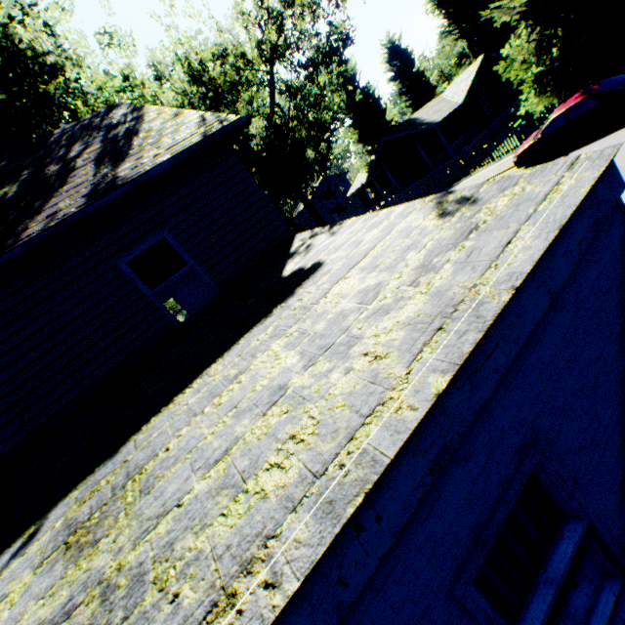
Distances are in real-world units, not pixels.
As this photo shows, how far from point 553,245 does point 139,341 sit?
5868 millimetres

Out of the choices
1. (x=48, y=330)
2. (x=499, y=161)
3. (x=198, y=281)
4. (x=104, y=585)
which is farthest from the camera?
(x=499, y=161)

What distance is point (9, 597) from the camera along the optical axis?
2090 mm

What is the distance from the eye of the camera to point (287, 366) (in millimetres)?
2467

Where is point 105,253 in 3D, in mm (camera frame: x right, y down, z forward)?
(-3573, -1022, 5406)

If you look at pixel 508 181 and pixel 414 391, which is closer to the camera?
pixel 414 391

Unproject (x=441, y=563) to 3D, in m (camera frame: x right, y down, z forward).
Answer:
(0.66, 1.29, 1.60)

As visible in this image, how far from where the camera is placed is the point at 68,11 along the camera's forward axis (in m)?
14.1

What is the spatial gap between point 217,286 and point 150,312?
49.4 inches

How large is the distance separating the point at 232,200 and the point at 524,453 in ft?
20.2

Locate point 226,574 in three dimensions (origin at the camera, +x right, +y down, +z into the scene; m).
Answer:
(-0.37, 1.13, 1.34)

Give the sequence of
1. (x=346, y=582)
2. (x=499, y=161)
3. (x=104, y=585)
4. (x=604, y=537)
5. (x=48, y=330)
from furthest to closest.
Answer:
(x=499, y=161)
(x=48, y=330)
(x=604, y=537)
(x=104, y=585)
(x=346, y=582)

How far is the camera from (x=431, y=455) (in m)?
1.55

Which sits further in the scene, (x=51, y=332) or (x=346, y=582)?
(x=51, y=332)

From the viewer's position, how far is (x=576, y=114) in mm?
12906

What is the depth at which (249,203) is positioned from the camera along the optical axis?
647 centimetres

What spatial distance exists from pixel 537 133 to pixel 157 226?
17.1 meters

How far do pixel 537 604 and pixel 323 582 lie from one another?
162 centimetres

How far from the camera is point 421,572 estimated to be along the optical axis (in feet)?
5.08

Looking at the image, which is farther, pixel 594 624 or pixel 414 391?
pixel 594 624

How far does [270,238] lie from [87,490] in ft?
16.7

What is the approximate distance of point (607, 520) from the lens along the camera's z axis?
7.22ft

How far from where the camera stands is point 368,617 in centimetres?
142
